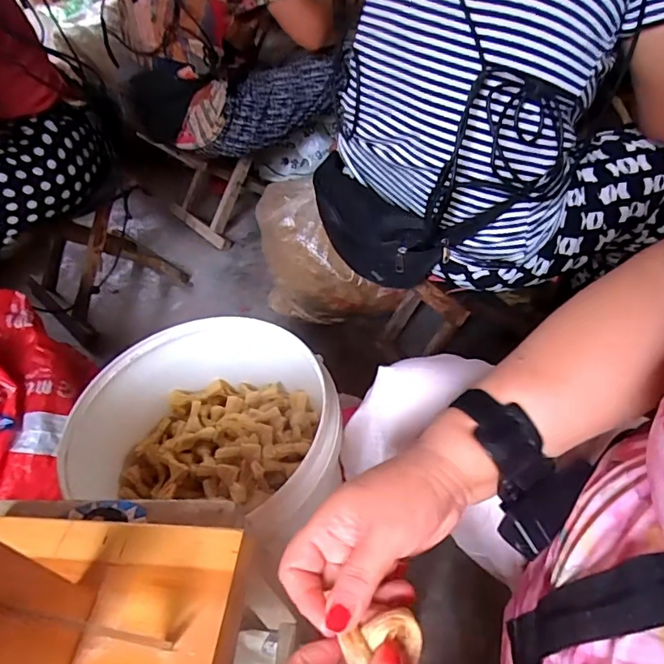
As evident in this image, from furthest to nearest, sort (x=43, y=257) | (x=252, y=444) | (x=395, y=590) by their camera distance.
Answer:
(x=43, y=257) > (x=252, y=444) > (x=395, y=590)

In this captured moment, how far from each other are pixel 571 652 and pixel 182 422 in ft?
1.848

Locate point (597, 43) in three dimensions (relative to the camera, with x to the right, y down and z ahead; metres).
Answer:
(0.293, -0.318, 0.532)

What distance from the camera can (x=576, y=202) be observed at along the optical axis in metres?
0.675

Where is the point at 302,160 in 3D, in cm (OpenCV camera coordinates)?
(-7.4, -46.3, 138.2)

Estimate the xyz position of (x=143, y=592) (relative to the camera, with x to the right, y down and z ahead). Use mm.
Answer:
(-116, 164, 329)

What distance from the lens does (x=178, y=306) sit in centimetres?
123.4

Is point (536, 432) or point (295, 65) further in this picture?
point (295, 65)

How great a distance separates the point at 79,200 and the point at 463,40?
775 millimetres

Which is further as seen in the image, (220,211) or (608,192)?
(220,211)

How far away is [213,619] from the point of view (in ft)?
1.022

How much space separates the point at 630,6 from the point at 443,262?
352 millimetres

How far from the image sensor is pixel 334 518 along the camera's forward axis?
0.299m

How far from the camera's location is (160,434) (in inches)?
27.86

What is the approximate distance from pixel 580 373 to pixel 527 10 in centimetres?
40.5

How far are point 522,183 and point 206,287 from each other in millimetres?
842

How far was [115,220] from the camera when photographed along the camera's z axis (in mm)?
1440

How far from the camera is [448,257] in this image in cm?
67.4

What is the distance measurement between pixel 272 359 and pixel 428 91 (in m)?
0.388

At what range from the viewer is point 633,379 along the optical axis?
0.975 feet

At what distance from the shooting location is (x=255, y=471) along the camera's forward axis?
61.1 centimetres

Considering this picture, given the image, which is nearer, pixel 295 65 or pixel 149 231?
pixel 295 65

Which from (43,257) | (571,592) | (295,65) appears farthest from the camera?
(43,257)
